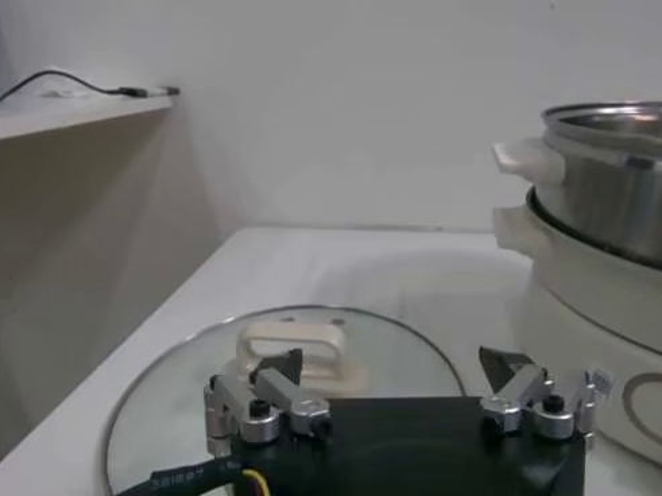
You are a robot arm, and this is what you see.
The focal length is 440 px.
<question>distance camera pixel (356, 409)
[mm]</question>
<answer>161 mm</answer>
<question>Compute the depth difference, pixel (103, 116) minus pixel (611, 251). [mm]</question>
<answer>295 mm</answer>
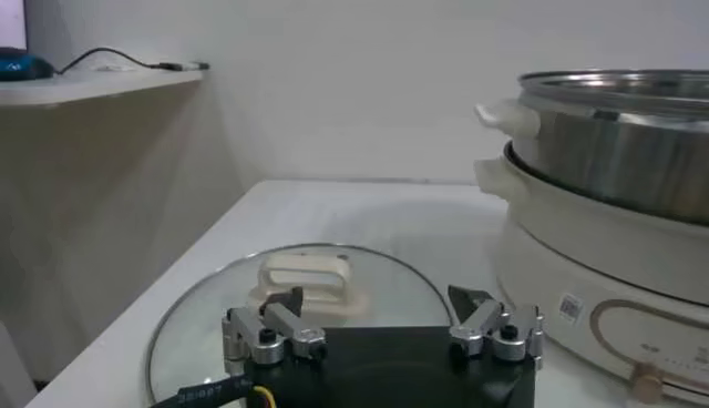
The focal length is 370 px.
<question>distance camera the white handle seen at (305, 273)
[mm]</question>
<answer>333 mm</answer>
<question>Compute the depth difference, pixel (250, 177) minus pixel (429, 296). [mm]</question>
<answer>365 mm</answer>
